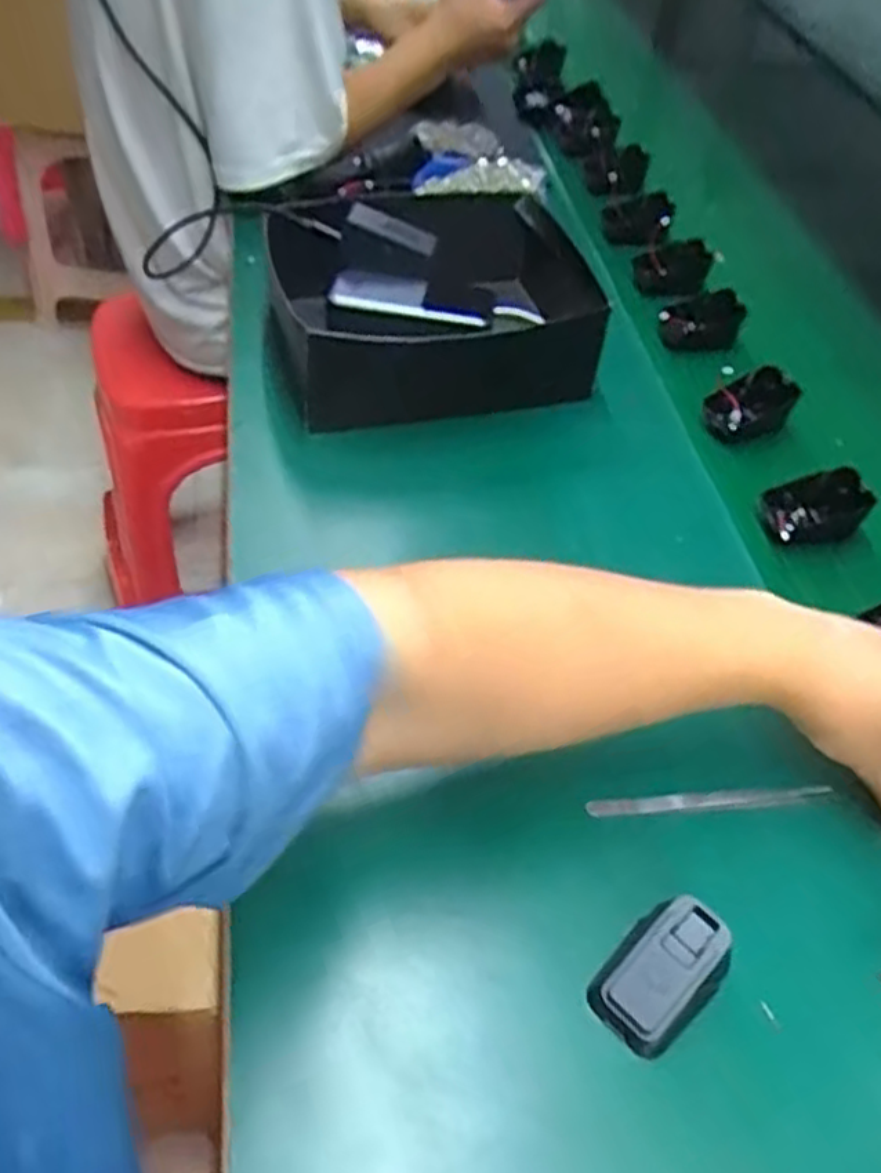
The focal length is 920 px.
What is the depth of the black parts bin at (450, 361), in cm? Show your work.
Edge pixels: (273, 333), (605, 293)
Physical size across the view ~ 27.3 cm
Apparent size = sqrt((605 - 273)**2 + (333 - 293)**2) = 334 px
Distance = focal length * physical size / apparent size = 920 * 27.3 / 334 = 75.2 cm
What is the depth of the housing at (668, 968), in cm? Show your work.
Edge pixels: (714, 912), (612, 1031)
Physical size across the view ~ 7.3 cm
Apparent size = sqrt((714 - 612)**2 + (1031 - 912)**2) = 157 px
Distance = focal length * physical size / apparent size = 920 * 7.3 / 157 = 42.8 cm
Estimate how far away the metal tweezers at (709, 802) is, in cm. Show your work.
Edge pixels: (585, 810), (831, 793)
Physical size across the view ~ 13.5 cm
Apparent size = sqrt((831 - 585)**2 + (810 - 793)**2) = 247 px
Distance = focal length * physical size / apparent size = 920 * 13.5 / 247 = 50.3 cm
